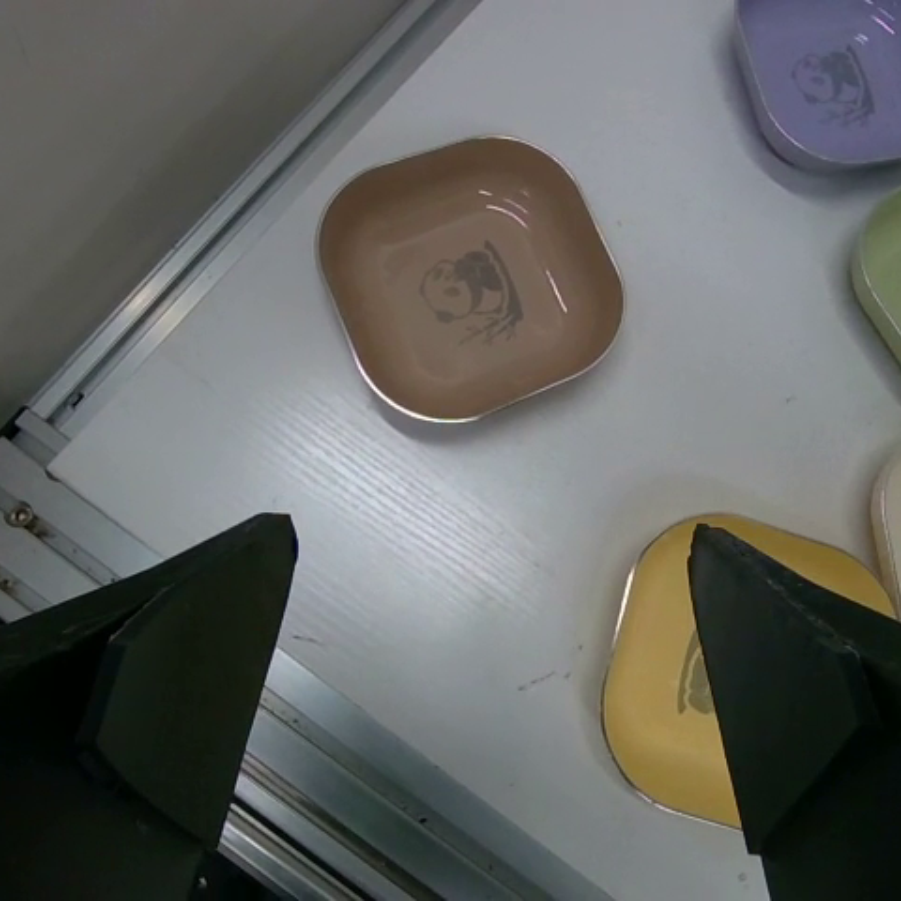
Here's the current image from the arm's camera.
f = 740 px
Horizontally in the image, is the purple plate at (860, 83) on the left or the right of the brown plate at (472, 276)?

right

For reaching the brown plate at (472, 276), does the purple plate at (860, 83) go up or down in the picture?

down

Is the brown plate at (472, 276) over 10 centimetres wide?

yes

